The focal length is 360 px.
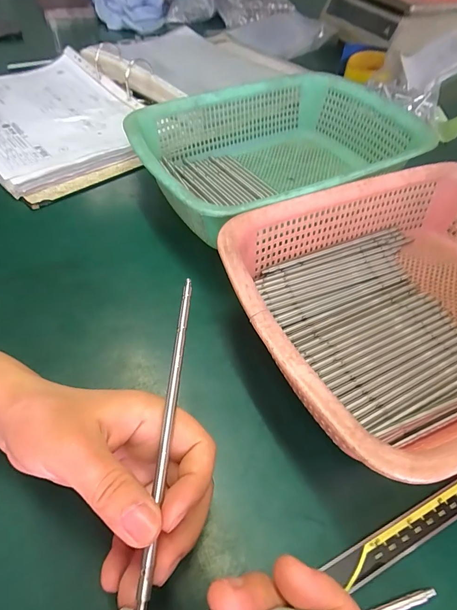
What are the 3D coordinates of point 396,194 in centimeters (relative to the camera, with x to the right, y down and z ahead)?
(16.2, -10.7, 34.5)

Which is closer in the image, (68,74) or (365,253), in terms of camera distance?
(365,253)

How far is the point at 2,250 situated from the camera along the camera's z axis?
1.148 ft

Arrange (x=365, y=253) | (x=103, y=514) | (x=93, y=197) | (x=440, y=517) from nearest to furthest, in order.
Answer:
(x=103, y=514)
(x=440, y=517)
(x=365, y=253)
(x=93, y=197)

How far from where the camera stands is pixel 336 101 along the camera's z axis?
0.46 metres

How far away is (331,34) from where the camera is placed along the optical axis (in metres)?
0.73

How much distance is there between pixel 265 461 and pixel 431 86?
23.24 inches

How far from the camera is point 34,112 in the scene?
1.593ft

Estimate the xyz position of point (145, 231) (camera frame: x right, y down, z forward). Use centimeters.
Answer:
(-9.0, -8.0, 38.7)

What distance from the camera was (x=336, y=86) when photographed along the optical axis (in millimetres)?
448

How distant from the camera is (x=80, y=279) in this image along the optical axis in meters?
0.34

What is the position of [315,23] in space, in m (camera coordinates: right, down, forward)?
(0.183, -0.591, 0.747)

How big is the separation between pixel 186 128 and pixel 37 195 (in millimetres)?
192

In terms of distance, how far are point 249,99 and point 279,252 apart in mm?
242

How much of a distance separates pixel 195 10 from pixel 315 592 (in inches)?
43.20

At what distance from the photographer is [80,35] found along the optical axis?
0.79 metres

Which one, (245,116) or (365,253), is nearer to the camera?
(365,253)

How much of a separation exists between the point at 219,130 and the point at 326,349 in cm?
32.7

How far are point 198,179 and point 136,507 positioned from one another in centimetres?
36.4

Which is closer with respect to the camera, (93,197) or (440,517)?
(440,517)

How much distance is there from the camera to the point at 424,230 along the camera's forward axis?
0.39m

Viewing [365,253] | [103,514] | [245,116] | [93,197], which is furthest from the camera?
[245,116]

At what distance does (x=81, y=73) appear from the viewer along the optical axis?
55.6 cm
